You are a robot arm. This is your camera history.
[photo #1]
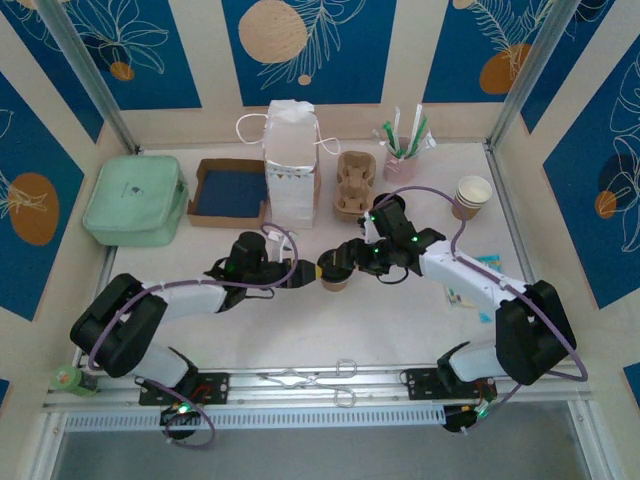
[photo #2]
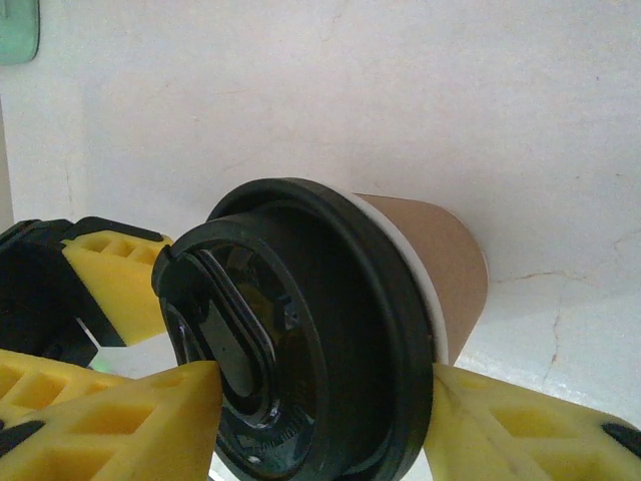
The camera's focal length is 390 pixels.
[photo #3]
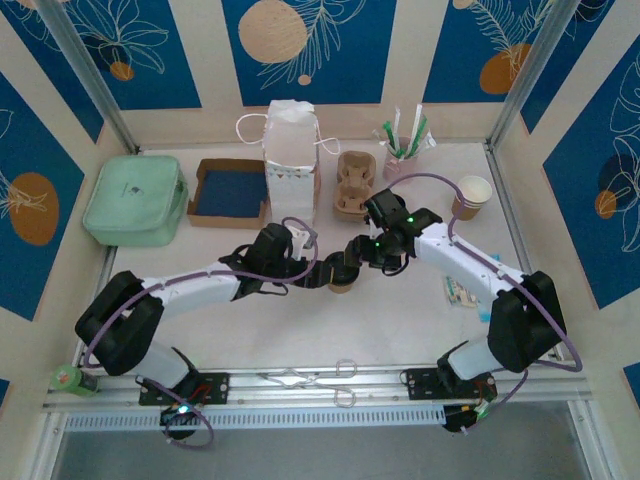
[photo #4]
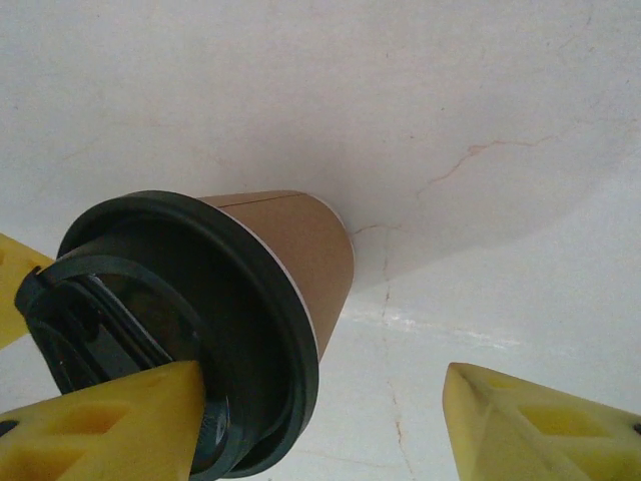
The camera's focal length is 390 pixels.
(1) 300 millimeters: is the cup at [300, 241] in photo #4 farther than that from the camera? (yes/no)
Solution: No
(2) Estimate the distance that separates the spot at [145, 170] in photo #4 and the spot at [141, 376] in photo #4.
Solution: 163 millimeters
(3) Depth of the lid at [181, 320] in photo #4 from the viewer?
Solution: 89 millimeters
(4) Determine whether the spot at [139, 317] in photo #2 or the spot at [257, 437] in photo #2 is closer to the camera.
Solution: The spot at [257, 437] in photo #2
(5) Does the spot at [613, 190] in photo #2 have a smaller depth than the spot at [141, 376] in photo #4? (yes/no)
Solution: No
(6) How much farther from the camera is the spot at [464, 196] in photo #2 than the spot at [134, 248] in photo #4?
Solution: 80 millimeters
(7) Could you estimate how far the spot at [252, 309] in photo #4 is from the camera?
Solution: 94 millimeters
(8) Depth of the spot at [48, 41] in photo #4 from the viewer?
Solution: 219 millimeters
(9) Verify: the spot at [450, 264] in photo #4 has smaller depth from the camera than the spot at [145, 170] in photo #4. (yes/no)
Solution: Yes
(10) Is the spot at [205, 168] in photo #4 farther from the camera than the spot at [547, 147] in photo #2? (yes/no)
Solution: Yes
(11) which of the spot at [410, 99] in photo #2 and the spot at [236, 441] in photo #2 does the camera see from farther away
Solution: The spot at [410, 99] in photo #2
